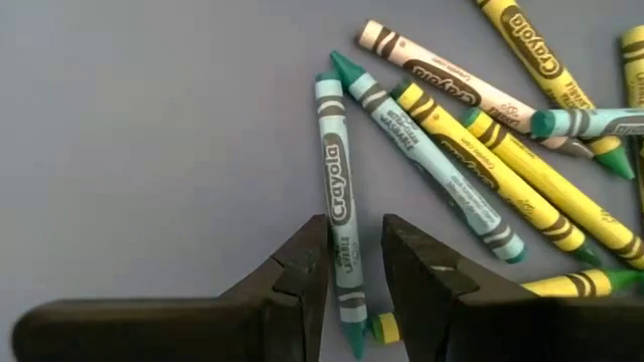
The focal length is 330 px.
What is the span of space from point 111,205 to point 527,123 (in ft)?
0.456

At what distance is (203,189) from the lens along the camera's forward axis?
0.108 metres

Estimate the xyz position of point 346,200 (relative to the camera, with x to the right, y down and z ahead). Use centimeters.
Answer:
(0.8, 0.6, 10.5)

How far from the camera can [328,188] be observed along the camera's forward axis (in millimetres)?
106

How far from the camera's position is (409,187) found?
0.111 metres

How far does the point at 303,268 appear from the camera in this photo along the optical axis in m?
0.070

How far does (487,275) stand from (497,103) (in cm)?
6.6

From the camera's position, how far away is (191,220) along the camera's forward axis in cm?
10.7

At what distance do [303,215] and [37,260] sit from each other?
0.282 ft

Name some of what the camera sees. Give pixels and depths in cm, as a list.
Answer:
- pale blue-green crayon [338,191]: 10.5 cm

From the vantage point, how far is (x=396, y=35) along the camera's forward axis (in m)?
0.107

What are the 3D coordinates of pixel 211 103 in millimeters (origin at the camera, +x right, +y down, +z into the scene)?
(-36, -26, 109)

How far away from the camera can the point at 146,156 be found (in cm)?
10.8

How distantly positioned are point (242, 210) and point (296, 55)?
0.182 ft

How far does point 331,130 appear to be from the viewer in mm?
104
